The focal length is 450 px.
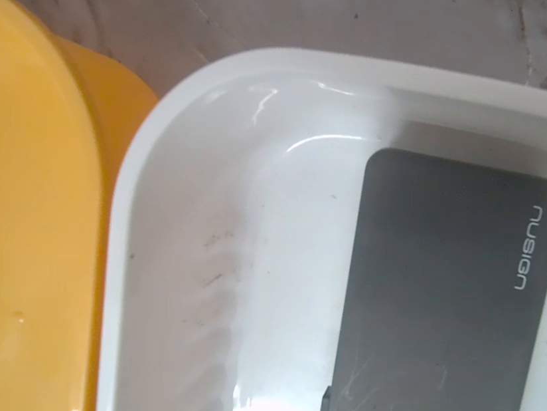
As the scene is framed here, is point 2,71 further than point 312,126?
Yes

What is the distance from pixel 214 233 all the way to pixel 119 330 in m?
0.047

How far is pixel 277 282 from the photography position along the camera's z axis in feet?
0.628

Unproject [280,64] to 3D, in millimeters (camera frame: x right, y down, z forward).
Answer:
(3, -33, 117)

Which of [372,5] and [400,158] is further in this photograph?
[372,5]

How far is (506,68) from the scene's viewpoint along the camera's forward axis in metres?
0.153

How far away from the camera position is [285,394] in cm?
19.6

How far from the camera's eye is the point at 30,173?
222 mm

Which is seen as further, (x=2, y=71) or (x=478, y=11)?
(x=2, y=71)

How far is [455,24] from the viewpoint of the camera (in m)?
0.159

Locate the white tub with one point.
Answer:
(382, 66)

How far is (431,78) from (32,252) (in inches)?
7.52

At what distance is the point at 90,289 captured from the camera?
0.464 ft

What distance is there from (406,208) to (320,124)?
47mm

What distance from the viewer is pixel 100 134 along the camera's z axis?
0.451 feet

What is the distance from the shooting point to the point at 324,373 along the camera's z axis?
18.9 cm

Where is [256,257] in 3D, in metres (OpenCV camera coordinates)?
(-0.005, 0.020, 0.193)
